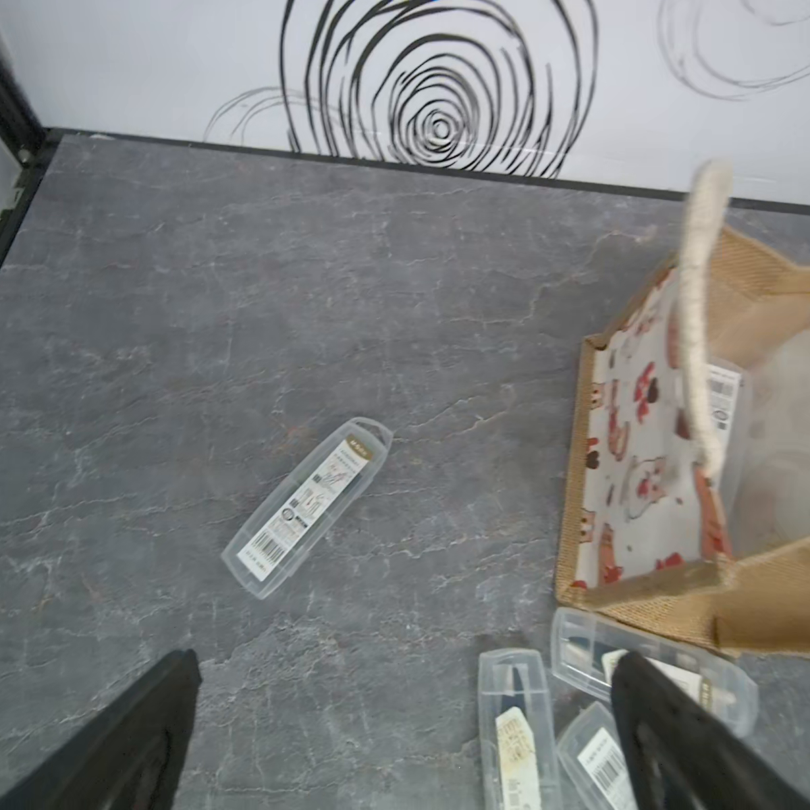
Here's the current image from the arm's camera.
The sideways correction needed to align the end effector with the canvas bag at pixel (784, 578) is 8.1 inches right.
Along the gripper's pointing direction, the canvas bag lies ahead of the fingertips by 4.7 inches.
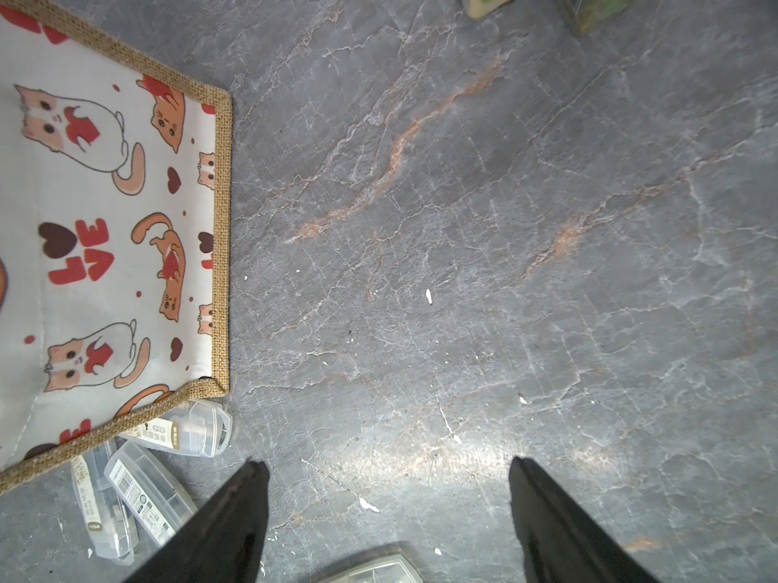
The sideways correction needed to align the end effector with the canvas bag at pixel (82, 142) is 5.9 inches left.
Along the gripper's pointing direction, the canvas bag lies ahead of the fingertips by 4.3 inches.
